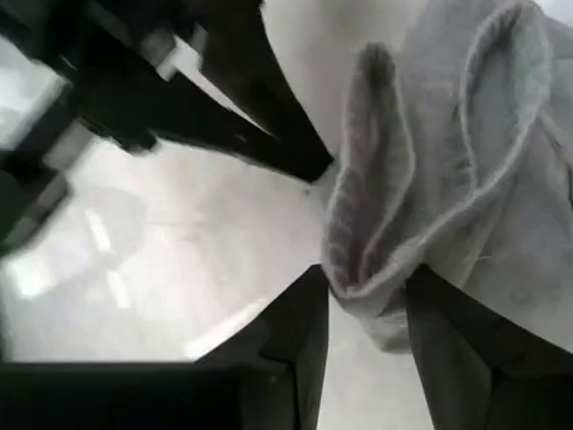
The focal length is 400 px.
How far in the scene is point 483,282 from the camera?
14.6cm

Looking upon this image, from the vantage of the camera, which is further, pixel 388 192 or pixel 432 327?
pixel 388 192

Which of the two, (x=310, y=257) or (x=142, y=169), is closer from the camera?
(x=310, y=257)

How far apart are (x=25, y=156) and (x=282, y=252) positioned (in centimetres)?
11.8

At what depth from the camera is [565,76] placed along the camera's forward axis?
134mm

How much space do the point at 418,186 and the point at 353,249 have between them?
0.05 m

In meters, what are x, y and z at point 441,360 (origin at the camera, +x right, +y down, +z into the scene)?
(0.030, 0.028, 0.074)

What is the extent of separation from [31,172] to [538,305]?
0.17 m

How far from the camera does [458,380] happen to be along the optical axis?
6.7cm

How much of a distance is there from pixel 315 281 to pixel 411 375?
0.10 m

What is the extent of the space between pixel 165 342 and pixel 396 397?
0.498 feet

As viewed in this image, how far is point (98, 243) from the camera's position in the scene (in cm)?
30.6

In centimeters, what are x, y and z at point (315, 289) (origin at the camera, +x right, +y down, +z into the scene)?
(0.6, 1.6, 8.5)

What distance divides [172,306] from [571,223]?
21.9cm

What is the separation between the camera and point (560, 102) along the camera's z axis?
0.439ft

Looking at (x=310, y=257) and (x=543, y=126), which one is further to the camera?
(x=310, y=257)

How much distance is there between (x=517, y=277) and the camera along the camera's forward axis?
14.0cm

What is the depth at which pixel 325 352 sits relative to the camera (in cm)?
8.8

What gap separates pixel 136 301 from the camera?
27.6cm

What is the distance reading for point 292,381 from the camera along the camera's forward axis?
0.06 metres

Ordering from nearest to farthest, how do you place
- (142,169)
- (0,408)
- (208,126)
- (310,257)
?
(0,408), (208,126), (310,257), (142,169)

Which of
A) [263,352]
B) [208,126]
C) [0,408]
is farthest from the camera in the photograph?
[208,126]

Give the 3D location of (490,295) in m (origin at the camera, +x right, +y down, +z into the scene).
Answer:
(0.078, 0.031, 0.145)
